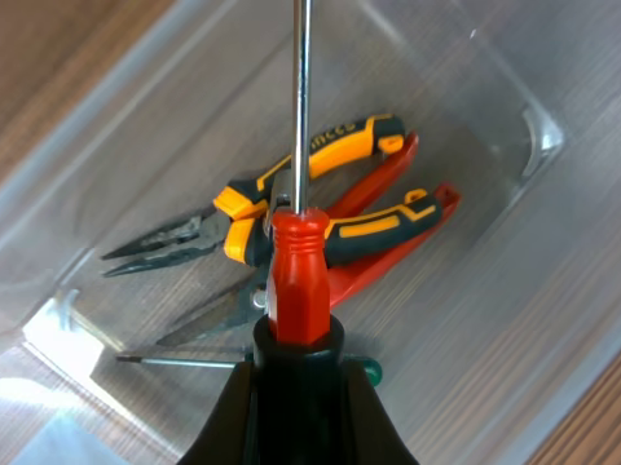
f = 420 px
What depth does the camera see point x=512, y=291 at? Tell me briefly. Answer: Around 25.4 centimeters.
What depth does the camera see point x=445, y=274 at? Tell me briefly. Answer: Around 24.6 centimeters.
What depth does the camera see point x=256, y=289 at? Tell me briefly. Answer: Around 21.5 centimeters.
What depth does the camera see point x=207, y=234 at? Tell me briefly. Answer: Around 20.3 centimeters.
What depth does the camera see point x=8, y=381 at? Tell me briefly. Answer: Around 21.1 centimeters.
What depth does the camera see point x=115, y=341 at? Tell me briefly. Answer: Around 21.8 centimeters.
